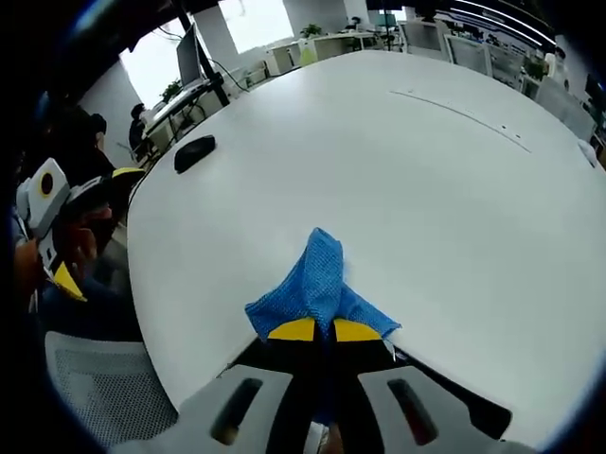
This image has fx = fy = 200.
(1) Compute the depth of the blue cloth near [317, 284] in camera coordinates. In cm, please.
Solution: 10.3cm
(2) which one closer to camera, the point at [467, 146] or the point at [432, 234]?
Solution: The point at [432, 234]
(3) For my depth test, please say which of the point at [169, 305] and the point at [223, 202] is the farther object.
Solution: The point at [223, 202]
(4) What distance is the point at [364, 255] from the camera at (cm)?
Solution: 15.4cm
